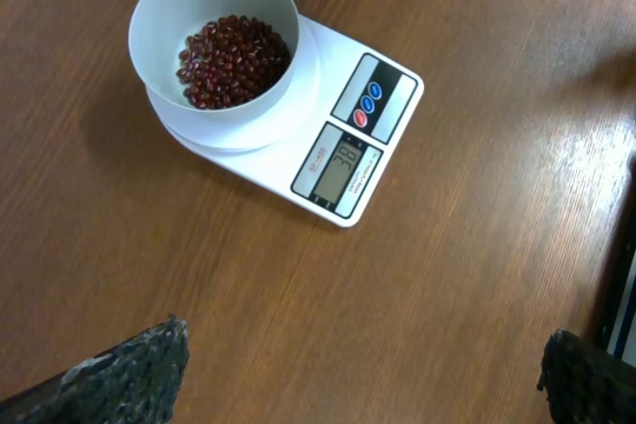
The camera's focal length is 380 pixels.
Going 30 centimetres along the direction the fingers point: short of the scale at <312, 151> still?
Nope

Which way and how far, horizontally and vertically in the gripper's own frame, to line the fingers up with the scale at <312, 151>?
Left by 4.9 centimetres / down by 2.3 centimetres

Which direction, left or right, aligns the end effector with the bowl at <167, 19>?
left

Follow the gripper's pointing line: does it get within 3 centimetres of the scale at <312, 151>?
Nope

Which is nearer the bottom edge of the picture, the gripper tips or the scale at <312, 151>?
The gripper tips

